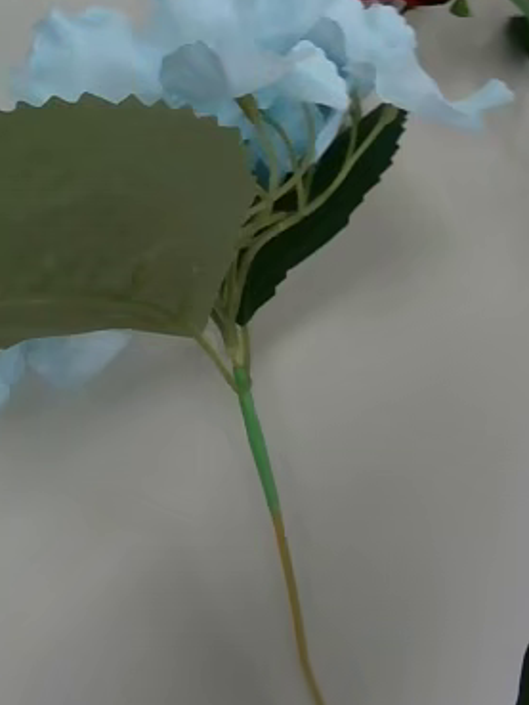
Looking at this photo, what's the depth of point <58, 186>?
~11.8 centimetres

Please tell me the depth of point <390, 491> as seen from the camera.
~28.0 centimetres

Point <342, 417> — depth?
~27.4 centimetres

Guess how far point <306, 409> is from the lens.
~26.8 centimetres

